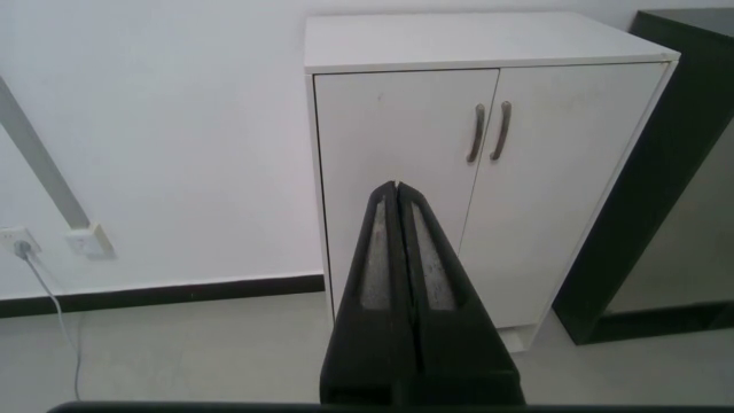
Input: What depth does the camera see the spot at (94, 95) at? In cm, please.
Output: 66.5
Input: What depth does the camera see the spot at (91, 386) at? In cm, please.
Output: 87.1
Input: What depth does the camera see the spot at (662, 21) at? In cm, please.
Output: 63.2
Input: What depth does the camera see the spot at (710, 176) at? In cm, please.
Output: 61.0
